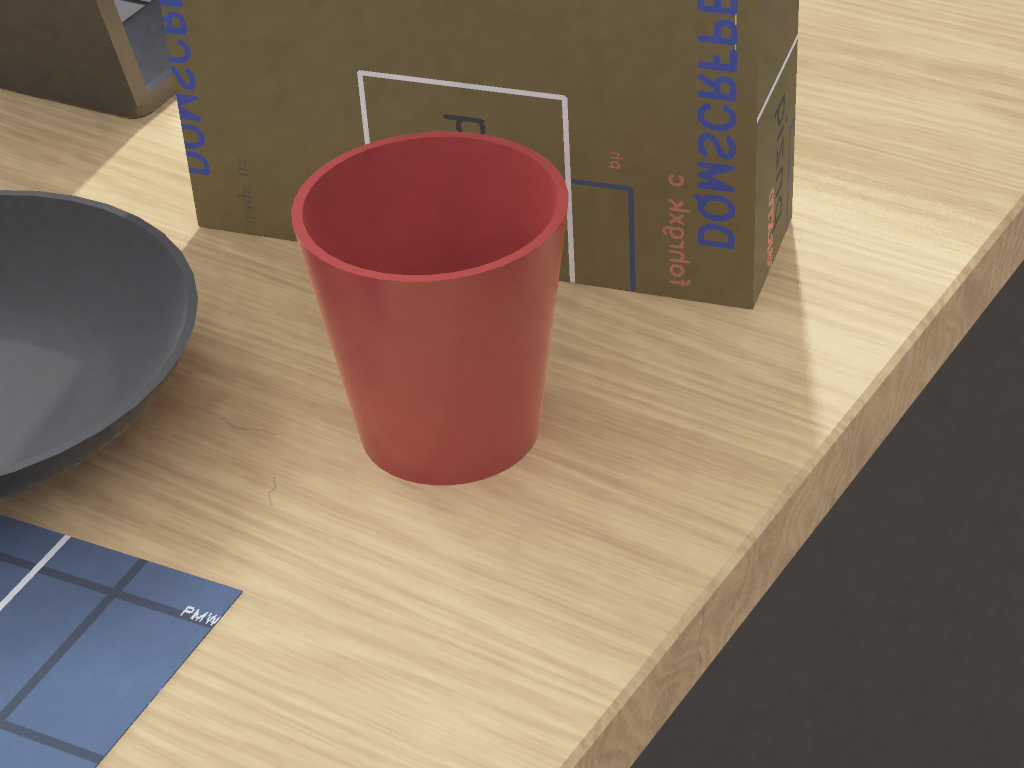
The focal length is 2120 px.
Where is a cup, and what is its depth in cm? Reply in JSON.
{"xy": [444, 335], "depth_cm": 56.9}
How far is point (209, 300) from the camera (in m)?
0.69
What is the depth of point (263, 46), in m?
0.67
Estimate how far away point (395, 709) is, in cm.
54.2
